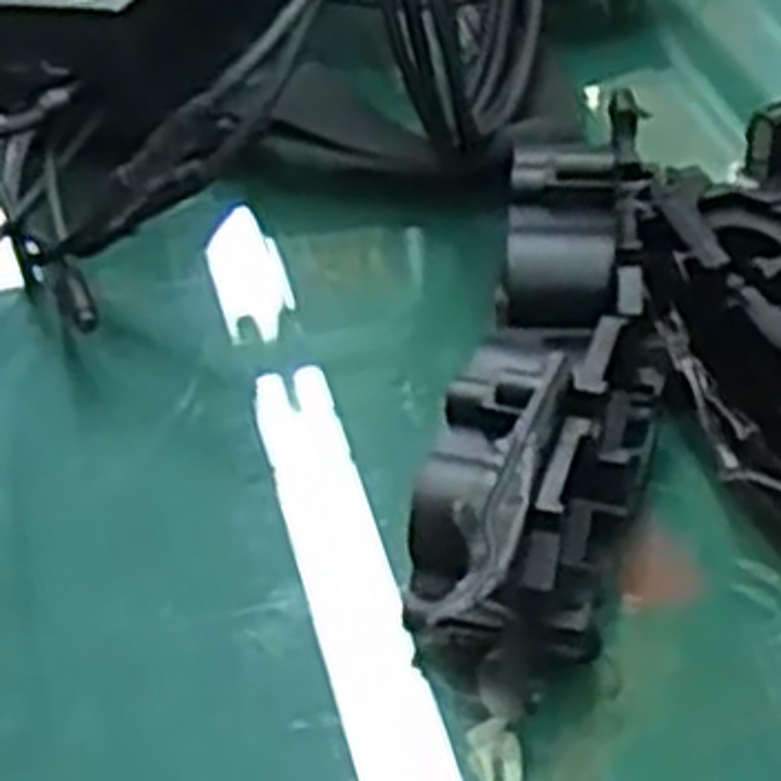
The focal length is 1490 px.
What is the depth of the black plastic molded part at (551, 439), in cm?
42.8
